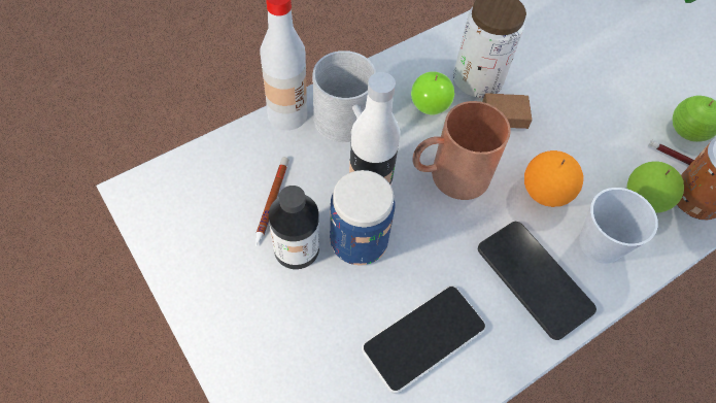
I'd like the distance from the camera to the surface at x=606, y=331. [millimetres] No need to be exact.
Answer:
Around 1529 mm.
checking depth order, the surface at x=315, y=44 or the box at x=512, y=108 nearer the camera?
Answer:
The box at x=512, y=108 is nearer.
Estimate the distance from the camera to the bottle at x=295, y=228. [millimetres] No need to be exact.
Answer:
Roughly 748 mm from the viewpoint.
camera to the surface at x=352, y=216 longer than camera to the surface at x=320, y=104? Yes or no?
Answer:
no
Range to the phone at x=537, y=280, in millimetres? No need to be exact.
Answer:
Looks like 835 mm.
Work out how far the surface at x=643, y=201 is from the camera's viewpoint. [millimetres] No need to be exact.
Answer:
821 mm from the camera.
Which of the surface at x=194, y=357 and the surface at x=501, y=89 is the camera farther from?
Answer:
It's the surface at x=501, y=89.
